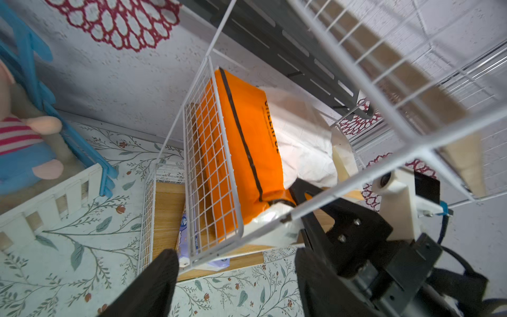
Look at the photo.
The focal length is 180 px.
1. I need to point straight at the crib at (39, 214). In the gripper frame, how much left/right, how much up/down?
Left 10.6 inches / down 3.3 inches
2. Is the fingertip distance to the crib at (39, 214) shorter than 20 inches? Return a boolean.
True
